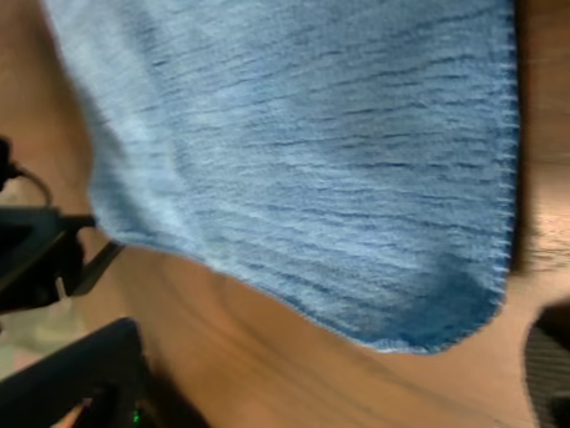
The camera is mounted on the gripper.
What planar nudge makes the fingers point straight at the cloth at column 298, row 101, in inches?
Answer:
0.4 left, 1.9 up
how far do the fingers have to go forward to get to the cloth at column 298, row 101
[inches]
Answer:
1.8
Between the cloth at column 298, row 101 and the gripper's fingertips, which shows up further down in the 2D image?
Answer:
the gripper's fingertips
